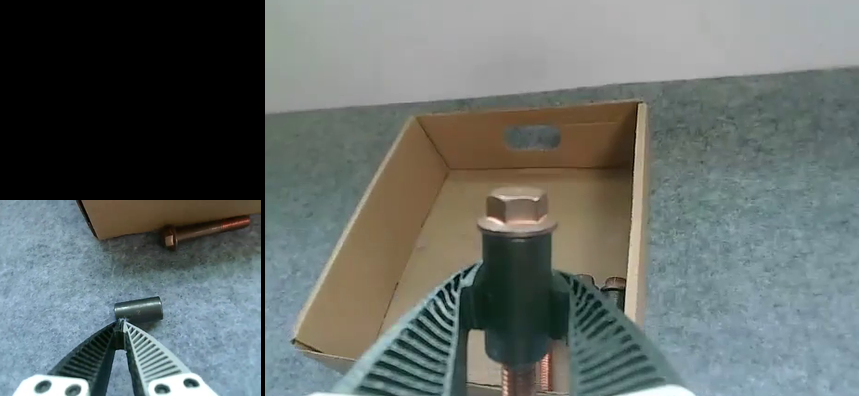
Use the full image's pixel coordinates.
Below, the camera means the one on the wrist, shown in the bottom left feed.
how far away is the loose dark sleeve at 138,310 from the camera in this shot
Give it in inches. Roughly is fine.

It's roughly 5 inches from the lens.

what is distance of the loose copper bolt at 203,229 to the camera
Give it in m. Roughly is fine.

Its depth is about 0.15 metres.

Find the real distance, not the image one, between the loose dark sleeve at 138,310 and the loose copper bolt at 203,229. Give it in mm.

Best guess: 85 millimetres.

